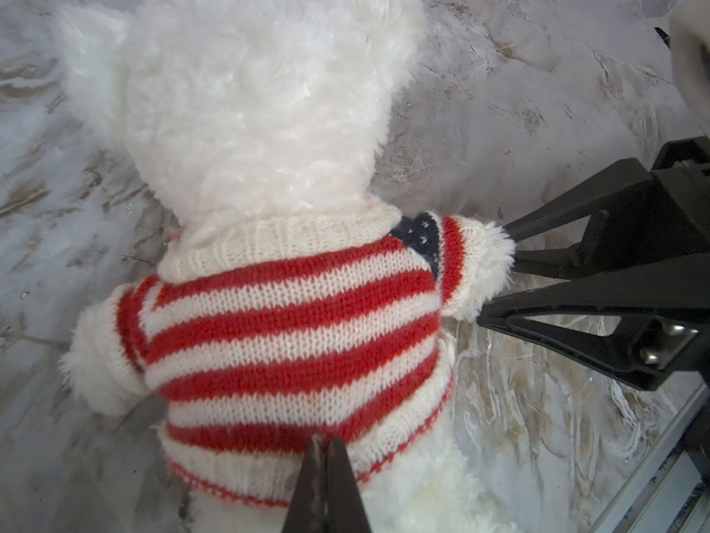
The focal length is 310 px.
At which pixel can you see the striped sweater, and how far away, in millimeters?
(294,327), 94 millimeters

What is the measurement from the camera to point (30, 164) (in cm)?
15.7

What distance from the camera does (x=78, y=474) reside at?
130 mm

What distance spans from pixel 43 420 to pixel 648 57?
64.8 cm

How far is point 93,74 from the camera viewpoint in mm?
109

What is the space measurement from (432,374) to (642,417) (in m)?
0.26

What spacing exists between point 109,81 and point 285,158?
7.2 centimetres

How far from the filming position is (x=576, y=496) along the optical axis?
22.4cm

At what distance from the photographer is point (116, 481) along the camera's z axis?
0.13m

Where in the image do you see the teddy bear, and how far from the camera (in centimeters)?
[260, 109], 10.7 centimeters

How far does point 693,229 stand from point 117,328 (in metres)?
0.23

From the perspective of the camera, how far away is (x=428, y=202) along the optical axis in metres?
0.25

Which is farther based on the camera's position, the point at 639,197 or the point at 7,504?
the point at 639,197

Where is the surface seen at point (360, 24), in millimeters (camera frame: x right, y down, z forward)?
(1, -85, 124)

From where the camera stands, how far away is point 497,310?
0.511 feet

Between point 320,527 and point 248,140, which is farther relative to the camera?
point 248,140

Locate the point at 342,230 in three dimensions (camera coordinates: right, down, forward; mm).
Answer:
(-5, -11, 106)

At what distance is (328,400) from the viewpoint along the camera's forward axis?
9.4 cm

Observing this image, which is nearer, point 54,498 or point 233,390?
point 233,390
